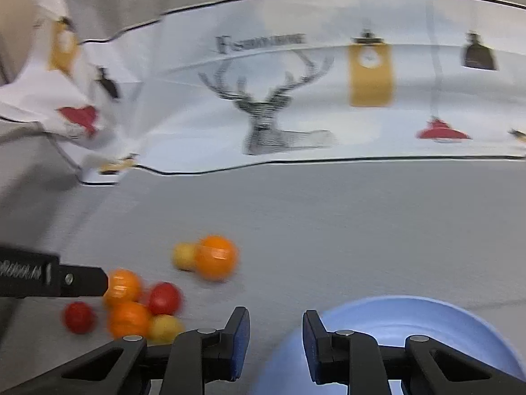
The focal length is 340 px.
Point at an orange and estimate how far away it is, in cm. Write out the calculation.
Location: (215, 254)
Endpoints: (216, 235), (216, 280)
Span in pixels = 280 - 235 = 45 px
Actual span ≈ 3.9 cm
Distance = focal length · actual span / span in pixels = 340 · 3.9 / 45 = 29.5 cm
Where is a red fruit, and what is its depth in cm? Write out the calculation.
Location: (165, 298)
Endpoints: (147, 299), (182, 299)
Span in pixels = 182 - 147 = 35 px
Actual span ≈ 2.9 cm
Distance = focal length · actual span / span in pixels = 340 · 2.9 / 35 = 28.2 cm
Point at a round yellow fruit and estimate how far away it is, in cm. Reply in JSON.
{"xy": [165, 327], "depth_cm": 24.6}
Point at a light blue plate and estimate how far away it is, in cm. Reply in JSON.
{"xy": [283, 386], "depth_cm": 21.3}
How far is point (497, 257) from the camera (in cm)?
27.0
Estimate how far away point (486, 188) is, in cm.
33.1
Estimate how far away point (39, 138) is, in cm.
32.9
